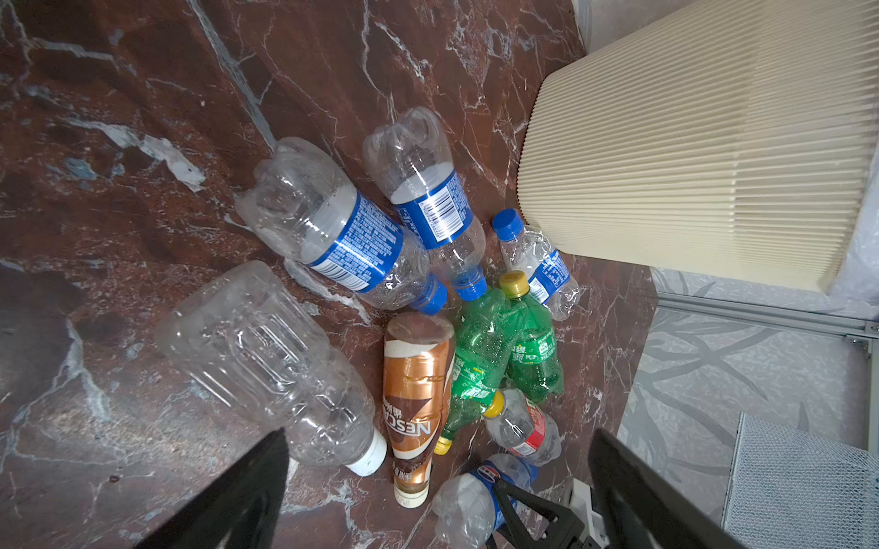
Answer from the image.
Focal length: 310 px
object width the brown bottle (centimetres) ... 5.3
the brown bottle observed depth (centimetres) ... 23.7
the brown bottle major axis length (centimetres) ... 17.1
